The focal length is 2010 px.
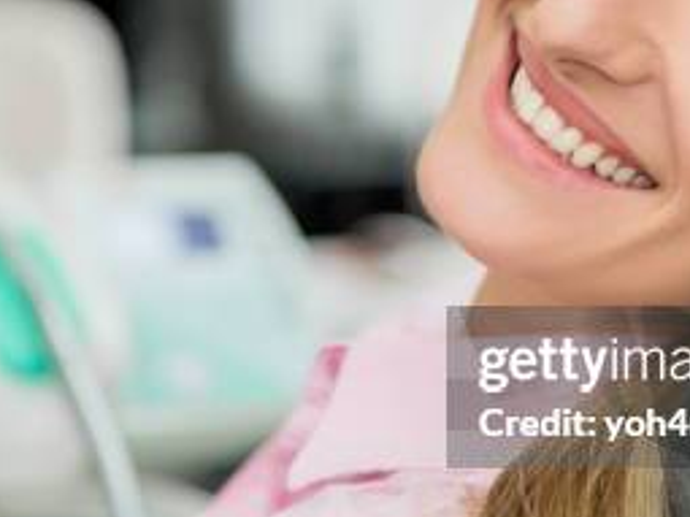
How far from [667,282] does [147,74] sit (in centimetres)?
209

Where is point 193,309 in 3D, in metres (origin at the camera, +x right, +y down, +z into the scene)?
(-0.11, 0.04, 1.42)

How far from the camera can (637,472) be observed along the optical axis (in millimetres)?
548

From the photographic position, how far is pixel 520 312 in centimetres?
67

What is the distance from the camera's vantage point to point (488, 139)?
2.08 ft

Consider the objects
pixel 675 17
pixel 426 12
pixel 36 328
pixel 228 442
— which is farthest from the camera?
pixel 426 12

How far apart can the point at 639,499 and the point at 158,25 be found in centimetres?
216

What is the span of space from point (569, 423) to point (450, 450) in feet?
0.25

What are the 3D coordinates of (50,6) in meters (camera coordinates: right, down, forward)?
(-0.23, -0.20, 1.57)

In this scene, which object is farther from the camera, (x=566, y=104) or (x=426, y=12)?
(x=426, y=12)

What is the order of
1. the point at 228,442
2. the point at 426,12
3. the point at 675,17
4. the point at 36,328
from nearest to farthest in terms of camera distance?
1. the point at 675,17
2. the point at 36,328
3. the point at 228,442
4. the point at 426,12

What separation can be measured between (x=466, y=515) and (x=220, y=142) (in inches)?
84.3

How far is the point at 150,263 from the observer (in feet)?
4.75

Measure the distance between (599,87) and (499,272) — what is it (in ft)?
0.28

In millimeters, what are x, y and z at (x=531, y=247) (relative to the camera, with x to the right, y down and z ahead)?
(58, -3, 623)

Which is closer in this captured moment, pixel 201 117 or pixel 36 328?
pixel 36 328

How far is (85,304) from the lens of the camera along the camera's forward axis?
1.04 m

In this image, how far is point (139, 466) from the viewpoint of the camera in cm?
137

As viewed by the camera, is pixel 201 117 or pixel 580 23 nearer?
pixel 580 23

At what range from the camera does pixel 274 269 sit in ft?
4.81

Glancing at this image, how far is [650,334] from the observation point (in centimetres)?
62

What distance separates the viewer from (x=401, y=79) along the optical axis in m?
2.62

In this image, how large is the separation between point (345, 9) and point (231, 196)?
1.10m
